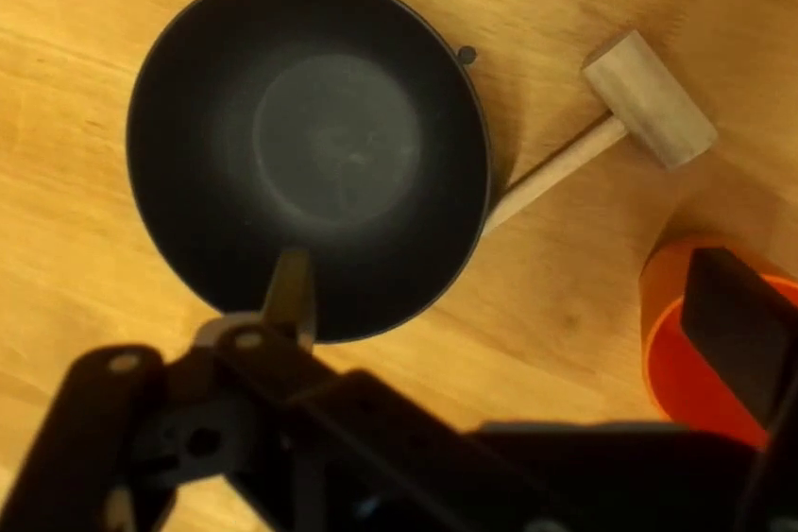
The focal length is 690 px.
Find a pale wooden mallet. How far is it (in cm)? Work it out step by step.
Pixel: (659, 116)
Edges: (487, 232), (676, 80)
Apparent size = √((676 - 487)² + (232 - 80)²) = 243 px
Physical size ≈ 11.6 cm
Distance = focal length · physical size / apparent size = 690 · 11.6 / 243 = 32.9 cm
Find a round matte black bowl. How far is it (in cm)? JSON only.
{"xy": [311, 142], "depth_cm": 37.7}
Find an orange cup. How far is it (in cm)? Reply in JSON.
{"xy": [693, 397], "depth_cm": 30.7}
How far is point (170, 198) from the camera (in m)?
0.35
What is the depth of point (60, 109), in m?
0.41
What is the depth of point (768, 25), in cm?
31.6
